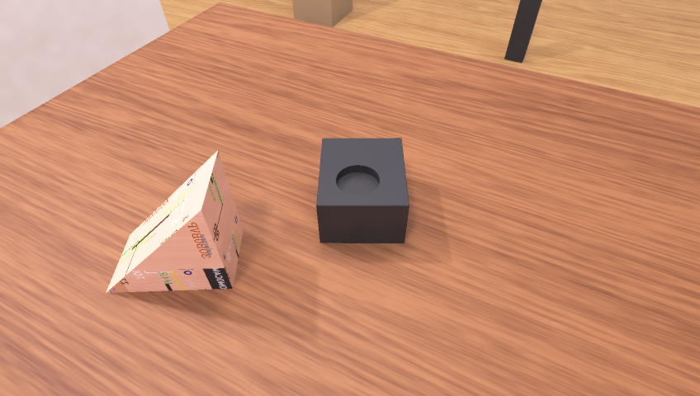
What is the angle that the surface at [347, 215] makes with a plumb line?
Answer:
About 0 deg.
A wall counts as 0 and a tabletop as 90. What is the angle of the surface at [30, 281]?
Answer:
About 90 deg.
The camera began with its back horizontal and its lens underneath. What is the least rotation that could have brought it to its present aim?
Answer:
About 43 deg.
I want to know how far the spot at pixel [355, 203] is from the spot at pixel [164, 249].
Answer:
About 12.3 cm.
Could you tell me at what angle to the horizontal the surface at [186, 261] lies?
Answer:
About 90 deg.
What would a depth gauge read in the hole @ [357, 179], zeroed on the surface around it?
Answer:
About 0.7 cm.
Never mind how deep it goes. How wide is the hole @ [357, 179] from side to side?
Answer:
About 3.2 cm.
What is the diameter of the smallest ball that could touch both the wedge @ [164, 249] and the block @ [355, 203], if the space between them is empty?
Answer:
About 5.9 cm.
